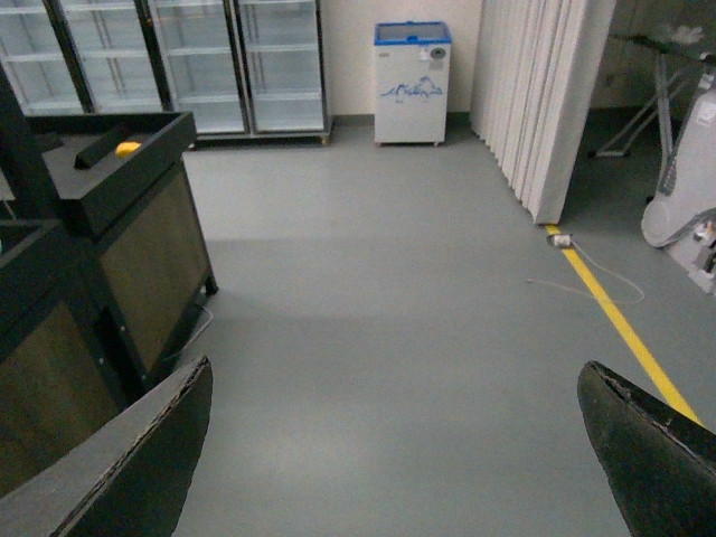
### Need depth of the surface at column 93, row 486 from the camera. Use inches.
Around 2.5 in

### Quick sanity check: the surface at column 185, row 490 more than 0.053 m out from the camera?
Yes

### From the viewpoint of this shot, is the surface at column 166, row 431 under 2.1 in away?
No

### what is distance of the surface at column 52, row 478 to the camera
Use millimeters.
Around 63 mm

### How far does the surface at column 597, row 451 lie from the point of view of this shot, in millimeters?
Around 93 mm

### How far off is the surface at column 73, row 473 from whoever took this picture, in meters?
Around 0.065 m

